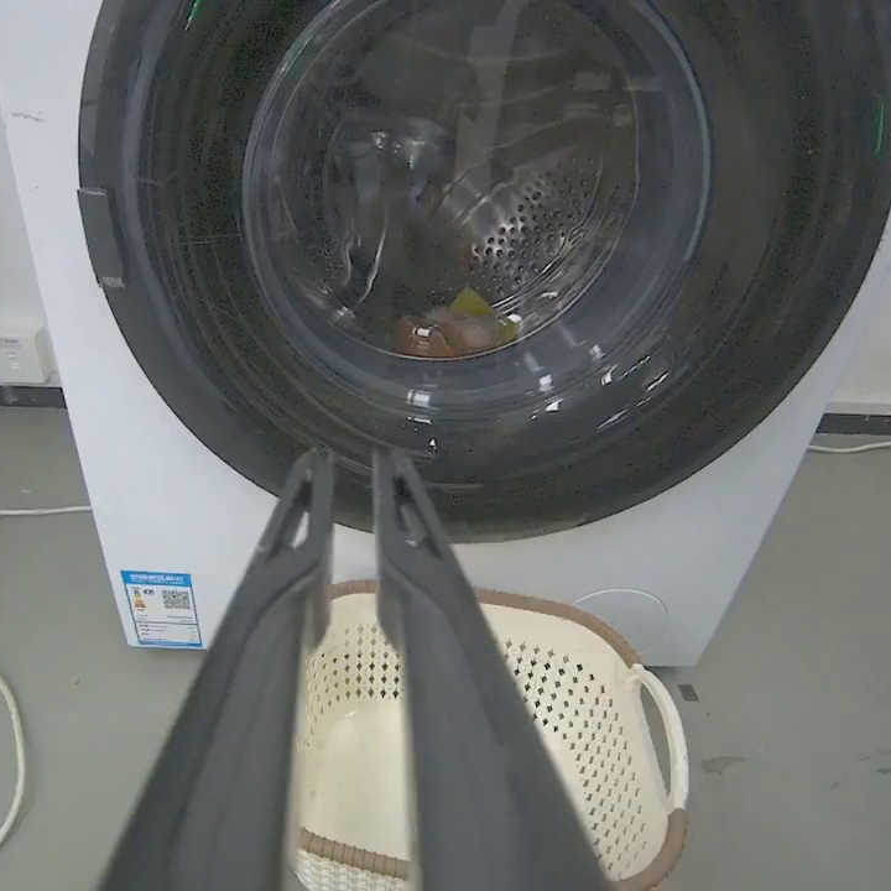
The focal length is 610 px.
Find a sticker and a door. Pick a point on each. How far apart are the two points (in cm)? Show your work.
Sticker: pixel (163, 606), depth: about 60.9 cm
Door: pixel (489, 186), depth: about 43.2 cm
Offset across the image: about 45.9 cm
Depth offset = 60.9 - 43.2 = 17.7 cm
Straight-line distance = sqrt(offset across the image^2 + depth offset^2) = sqrt(45.9^2 + 17.7^2) = 49.2 cm
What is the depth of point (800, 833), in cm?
52.3
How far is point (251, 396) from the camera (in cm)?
44.2
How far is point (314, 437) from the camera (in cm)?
45.4
